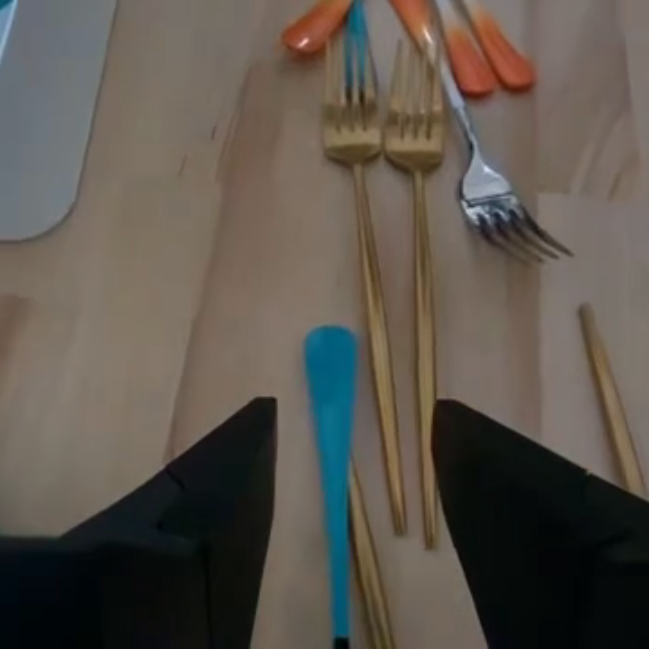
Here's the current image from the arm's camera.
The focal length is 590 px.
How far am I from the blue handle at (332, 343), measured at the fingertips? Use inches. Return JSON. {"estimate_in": 5}
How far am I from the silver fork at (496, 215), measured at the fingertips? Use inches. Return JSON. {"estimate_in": 7}
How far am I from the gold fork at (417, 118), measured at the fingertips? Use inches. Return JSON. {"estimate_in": 8}
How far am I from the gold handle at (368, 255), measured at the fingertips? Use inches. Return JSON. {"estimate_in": 6}
